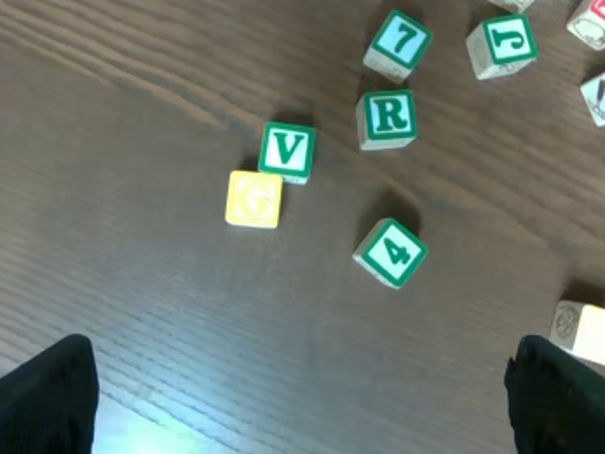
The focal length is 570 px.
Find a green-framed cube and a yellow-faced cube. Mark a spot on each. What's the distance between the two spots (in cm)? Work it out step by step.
Green-framed cube: pixel (288, 138), depth ≈ 33.4 cm
Yellow-faced cube: pixel (253, 187), depth ≈ 32.8 cm
Difference across the image ≈ 3.5 cm
Depth difference = 33.4 - 32.8 = 0.6 cm
Straight-line distance = sqrt(difference across the image^2 + depth difference^2) = sqrt(3.5^2 + 0.6^2) = 3.6 cm
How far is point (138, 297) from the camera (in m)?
0.345
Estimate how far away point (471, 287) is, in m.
0.357
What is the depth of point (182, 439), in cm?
33.5
